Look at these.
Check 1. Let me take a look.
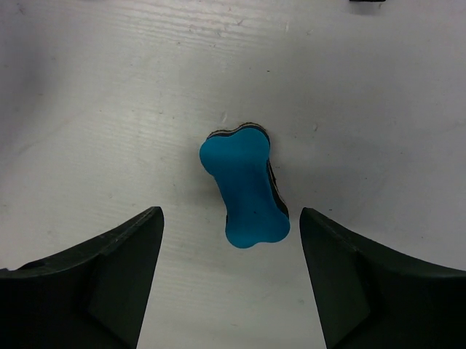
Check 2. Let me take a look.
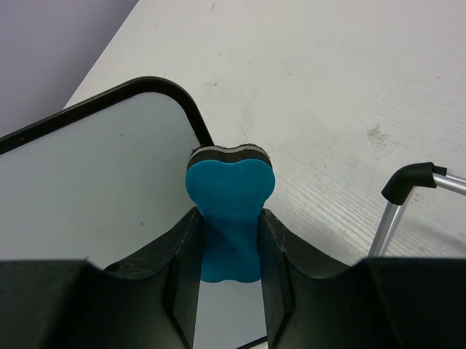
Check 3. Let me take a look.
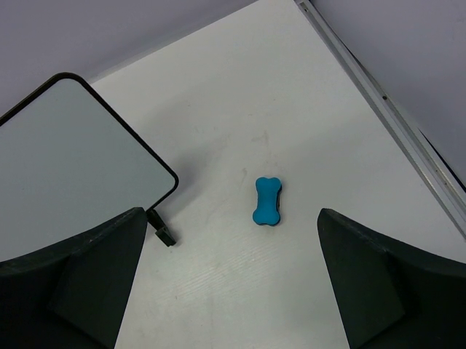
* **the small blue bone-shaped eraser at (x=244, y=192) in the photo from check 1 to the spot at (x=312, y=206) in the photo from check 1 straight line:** 5.1 cm.
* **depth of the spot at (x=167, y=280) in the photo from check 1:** 21.5 cm.
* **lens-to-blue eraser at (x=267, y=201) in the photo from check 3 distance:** 42.3 cm.
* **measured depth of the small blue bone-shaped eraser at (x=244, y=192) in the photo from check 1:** 16.3 cm.
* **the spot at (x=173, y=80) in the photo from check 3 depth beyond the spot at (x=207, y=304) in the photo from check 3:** 15.2 cm.
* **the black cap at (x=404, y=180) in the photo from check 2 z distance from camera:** 12.8 cm.
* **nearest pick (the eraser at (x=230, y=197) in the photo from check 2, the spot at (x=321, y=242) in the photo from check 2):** The eraser at (x=230, y=197) in the photo from check 2.
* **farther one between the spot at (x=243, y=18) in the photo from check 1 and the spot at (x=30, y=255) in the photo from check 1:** The spot at (x=30, y=255) in the photo from check 1.
